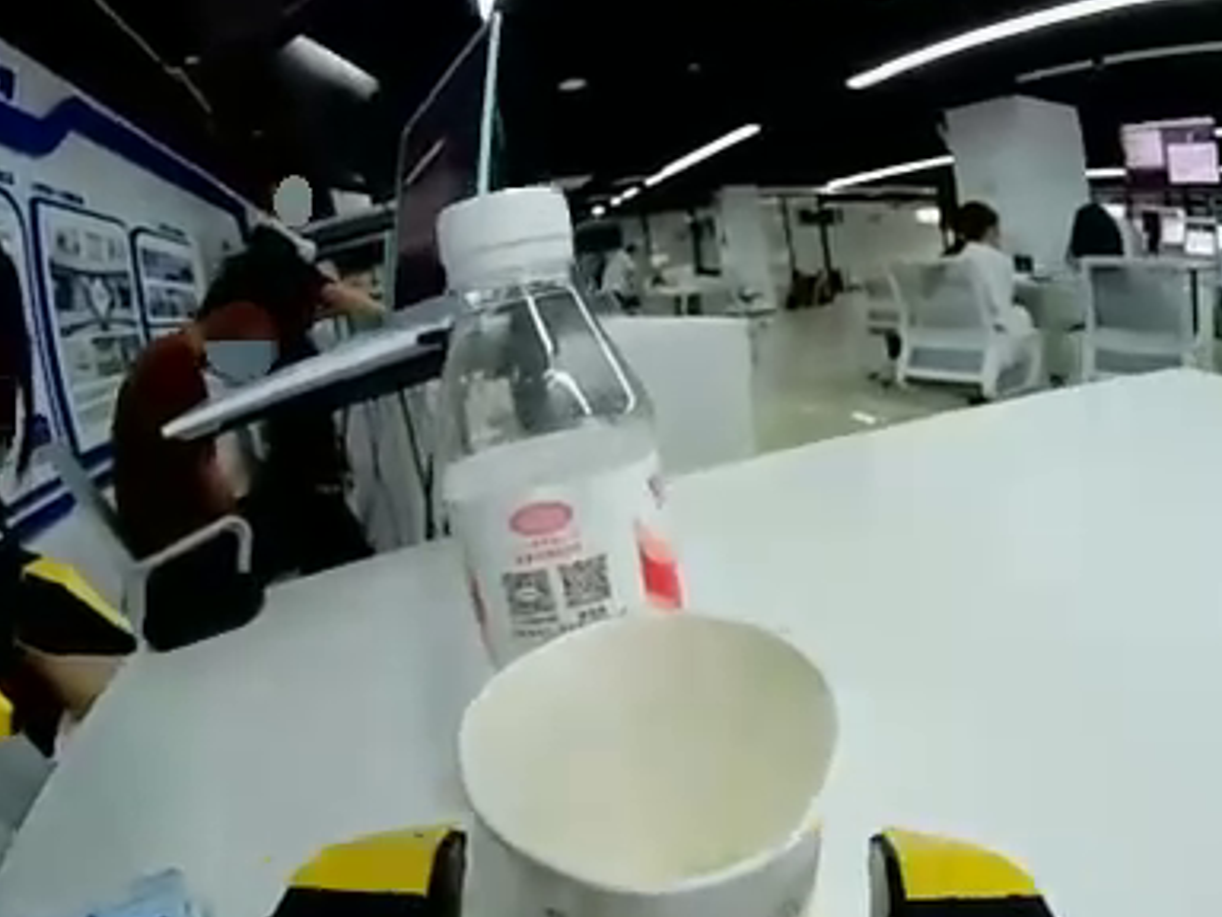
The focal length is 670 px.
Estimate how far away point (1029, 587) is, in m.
0.28
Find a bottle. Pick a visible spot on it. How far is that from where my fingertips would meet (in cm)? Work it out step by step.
Where the fingertips would meet: at (712, 818), depth ≈ 12.8 cm
Bottle: at (552, 476), depth ≈ 14.5 cm
Ahead = object depth - fingertip depth = 14.5 - 12.8 = 1.7 cm
Right of the fingertips ≈ -3.4 cm
Down from the fingertips ≈ -7.0 cm
Total distance = √(ahead² + right² + down²) = √(1.7² + (-3.4)² + (-7.0)²) = 8.0 cm
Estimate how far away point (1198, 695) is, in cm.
18.5
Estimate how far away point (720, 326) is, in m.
1.85
